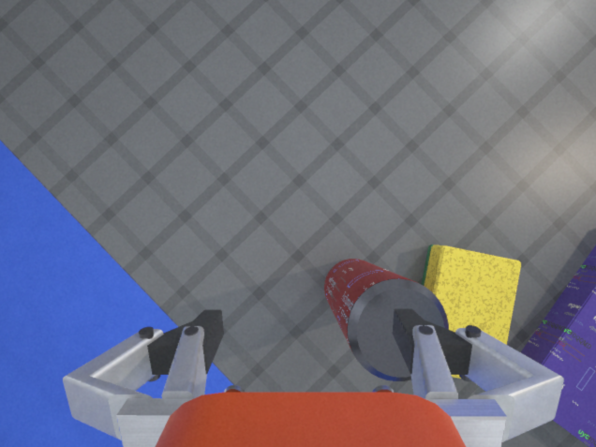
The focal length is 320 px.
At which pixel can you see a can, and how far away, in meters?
(372,313), 0.161 meters

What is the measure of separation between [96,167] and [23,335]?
1011 mm

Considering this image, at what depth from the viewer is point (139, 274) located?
29.2 centimetres

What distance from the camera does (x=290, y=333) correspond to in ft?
0.96

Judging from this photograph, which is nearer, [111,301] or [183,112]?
[183,112]

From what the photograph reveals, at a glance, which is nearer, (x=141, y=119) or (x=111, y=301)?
(x=141, y=119)

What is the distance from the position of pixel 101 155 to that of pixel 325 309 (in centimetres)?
25.2

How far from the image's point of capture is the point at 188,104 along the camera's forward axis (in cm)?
29.7

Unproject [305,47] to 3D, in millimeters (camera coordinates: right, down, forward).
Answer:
(7, -166, 300)

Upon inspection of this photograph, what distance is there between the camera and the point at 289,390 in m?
0.29

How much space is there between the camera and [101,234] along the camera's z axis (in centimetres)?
29.3

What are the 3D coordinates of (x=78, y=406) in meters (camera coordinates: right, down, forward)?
(-0.061, 0.051, 0.088)

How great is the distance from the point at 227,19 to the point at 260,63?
5.3cm

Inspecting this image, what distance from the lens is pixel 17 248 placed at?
97.1cm

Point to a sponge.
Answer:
(473, 289)

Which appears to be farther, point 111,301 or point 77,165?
point 111,301

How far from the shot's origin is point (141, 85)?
0.30 metres

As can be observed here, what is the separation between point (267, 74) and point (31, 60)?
22.0cm

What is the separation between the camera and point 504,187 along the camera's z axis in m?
0.30
